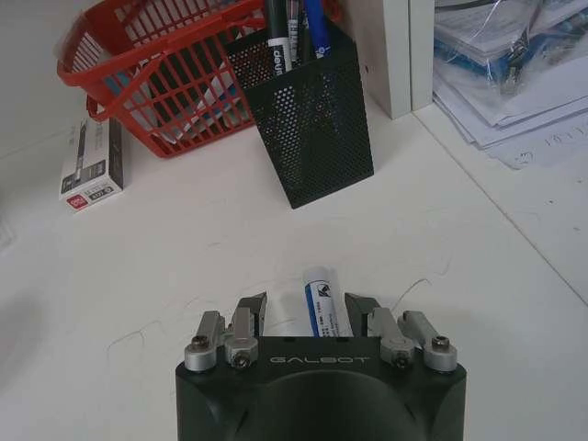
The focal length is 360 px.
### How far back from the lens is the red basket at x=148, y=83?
about 300 mm

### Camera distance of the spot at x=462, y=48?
about 297 mm

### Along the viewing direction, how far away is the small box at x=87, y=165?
about 377 mm

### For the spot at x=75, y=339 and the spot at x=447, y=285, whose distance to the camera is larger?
the spot at x=75, y=339

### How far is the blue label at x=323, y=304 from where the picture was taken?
about 219 mm

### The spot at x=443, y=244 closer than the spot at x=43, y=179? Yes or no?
yes

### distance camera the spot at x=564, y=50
about 289 mm

